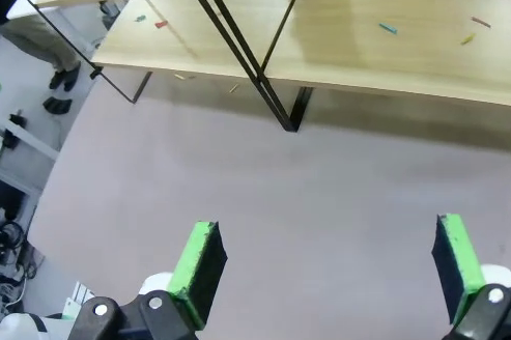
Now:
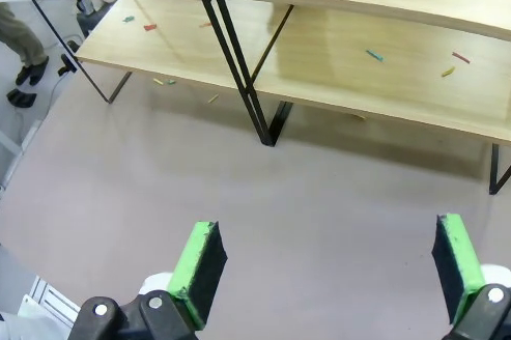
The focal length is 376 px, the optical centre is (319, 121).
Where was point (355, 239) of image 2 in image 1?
[383, 223]
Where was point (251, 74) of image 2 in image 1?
[261, 61]
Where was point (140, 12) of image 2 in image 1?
[151, 11]
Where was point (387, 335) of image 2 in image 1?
[419, 322]
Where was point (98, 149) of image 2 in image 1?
[125, 150]
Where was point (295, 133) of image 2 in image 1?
[319, 116]
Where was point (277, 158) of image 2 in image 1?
[298, 144]
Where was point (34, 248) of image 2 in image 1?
[70, 252]
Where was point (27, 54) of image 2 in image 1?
[59, 61]
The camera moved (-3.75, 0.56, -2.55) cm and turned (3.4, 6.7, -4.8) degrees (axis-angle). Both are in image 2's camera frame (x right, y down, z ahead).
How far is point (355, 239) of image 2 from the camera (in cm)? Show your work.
Match in image 1: (383, 223)
Lens distortion: small
Without the rotation = (383, 223) rotated by (-3.4, -6.7, 4.8) degrees = (330, 249)
Disparity in x = 330 - 355 = -25 px
Pixels from centre = 330 - 319 = 11 px
Depth = (focal length * move right - pixels from centre * move ahead) / disparity = (376 * (-3.75) - 11 * (-2.55)) / (-25) = (-1410 - (-28.05)) / (-25) = -1381.95 / (-25) = 55.3 cm
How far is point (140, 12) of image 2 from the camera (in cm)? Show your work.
Match in image 1: (151, 11)
Lens distortion: too large to triangulate
Depth: about 67.0 cm
